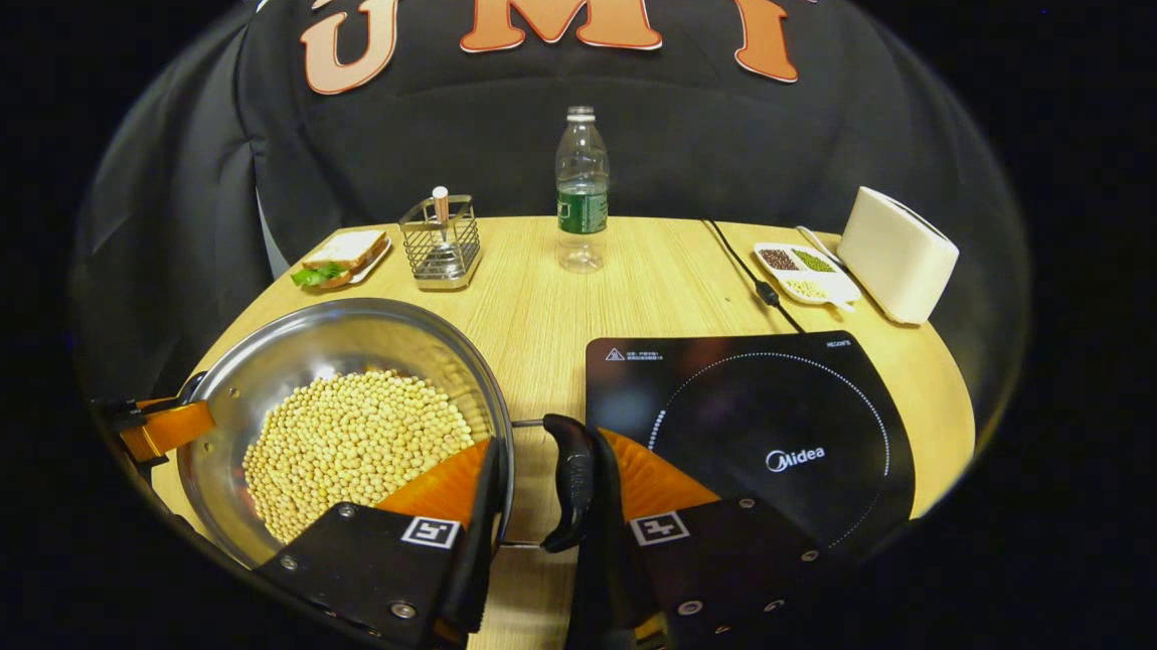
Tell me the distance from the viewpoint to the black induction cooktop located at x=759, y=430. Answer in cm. Roughly 16.9 centimeters
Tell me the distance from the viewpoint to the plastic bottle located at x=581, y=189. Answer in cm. Roughly 37.6 centimeters
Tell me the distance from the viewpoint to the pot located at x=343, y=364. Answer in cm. Roughly 24.2 centimeters
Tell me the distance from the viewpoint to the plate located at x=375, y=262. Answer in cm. Roughly 48.8 centimeters
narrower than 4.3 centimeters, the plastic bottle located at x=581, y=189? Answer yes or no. No
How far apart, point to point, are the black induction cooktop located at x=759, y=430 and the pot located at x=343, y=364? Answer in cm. Roughly 33.7 centimeters
